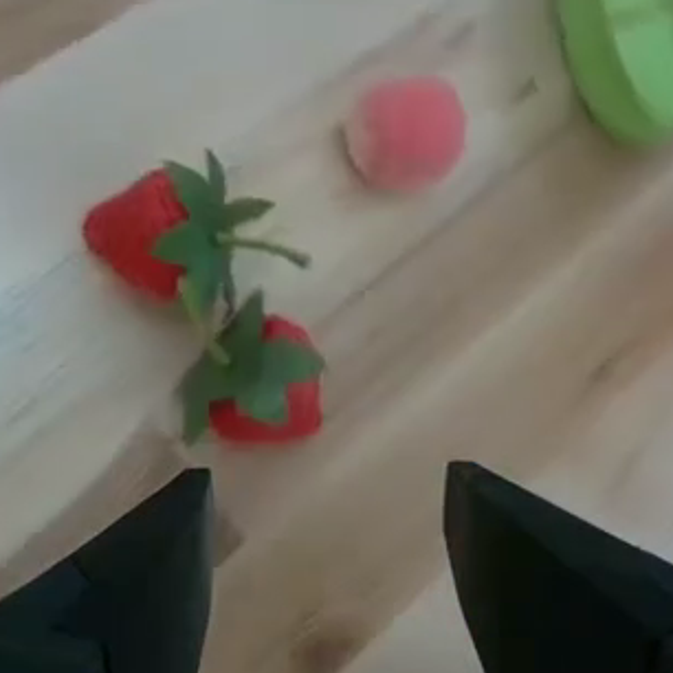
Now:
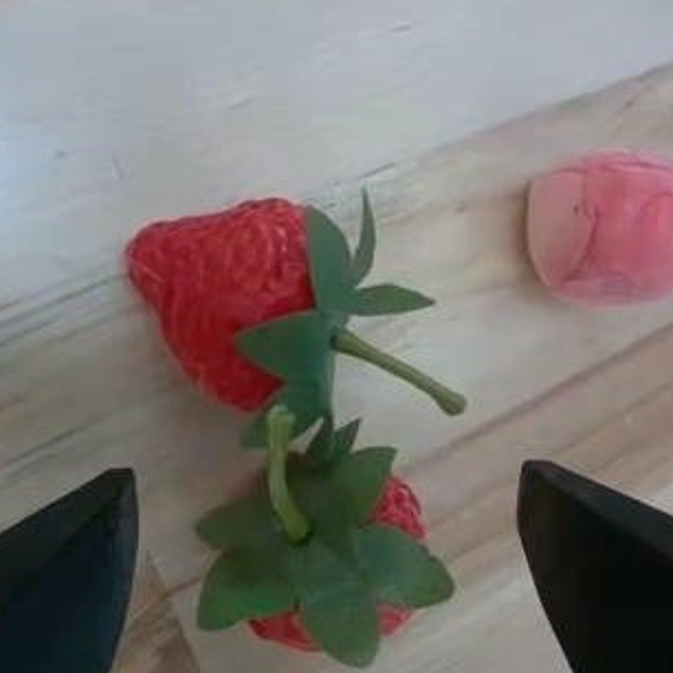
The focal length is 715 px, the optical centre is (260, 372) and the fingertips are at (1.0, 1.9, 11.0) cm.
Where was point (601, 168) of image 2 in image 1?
[375, 95]
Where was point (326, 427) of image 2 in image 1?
[229, 296]
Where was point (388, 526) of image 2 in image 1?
[278, 339]
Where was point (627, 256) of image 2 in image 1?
[405, 150]
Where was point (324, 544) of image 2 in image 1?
[244, 364]
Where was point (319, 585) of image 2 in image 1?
[246, 386]
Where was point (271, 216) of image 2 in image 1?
[154, 180]
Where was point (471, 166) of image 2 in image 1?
[306, 116]
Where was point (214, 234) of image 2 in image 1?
[127, 198]
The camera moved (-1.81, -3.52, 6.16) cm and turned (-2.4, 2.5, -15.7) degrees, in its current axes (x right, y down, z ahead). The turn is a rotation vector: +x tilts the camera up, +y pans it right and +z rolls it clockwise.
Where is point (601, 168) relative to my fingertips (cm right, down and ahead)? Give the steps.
Match in image 1: (375, 95)
Lens distortion: small
With the camera's turn undone = (375, 95) rotated by (2.4, -2.5, 15.7) degrees = (420, 101)
Disparity in x = 420 - 601 = -181 px
Pixels from centre = 420 - 260 = 160 px
Depth = (focal length × move right - pixels from centre × move ahead) / disparity = (715 × (-1.81) - 160 × 6.16) / (-181) = (-1294.15 - 985.6) / (-181) = -2279.75 / (-181) = 12.6 cm
Right of the camera = (x - centre x) × depth / focal length = (601 - 260) × 12.6 / 715 = 6.0 cm
Down from the camera = (y - centre y) × depth / focal length = (168 - 372) × 12.6 / 715 = -3.6 cm
Offset = (right, down, depth) - fingertips = (6.0, -3.6, 12.6) - (1.0, 1.9, 11.0) = (5.0, -5.5, 1.6) cm
Between the fingers? no
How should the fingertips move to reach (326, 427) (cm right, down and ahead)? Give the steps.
Match in image 1: (229, 296)
Lens distortion: small
With the camera's turn undone = (229, 296) rotated by (2.4, -2.5, 15.7) degrees = (224, 256)
Disparity in y = 256 - 427 = -171 px
Pixels from centre = 256 - 372 = -116 px
Depth = (focal length × move down - pixels from centre × move ahead) / disparity = (715 × (-3.52) - (-116) × 6.16) / (-171) = (-2516.8 - (-714.56)) / (-171) = -1802.24 / (-171) = 10.5 cm
Right of the camera = (x - centre x) × depth / focal length = (326 - 260) × 10.5 / 715 = 1.0 cm
Down from the camera = (y - centre y) × depth / focal length = (427 - 372) × 10.5 / 715 = 0.8 cm
Offset = (right, down, depth) - fingertips = (1.0, 0.8, 10.5) - (1.0, 1.9, 11.0) = (0.0, -1.1, -0.5) cm
Between the fingers? maybe
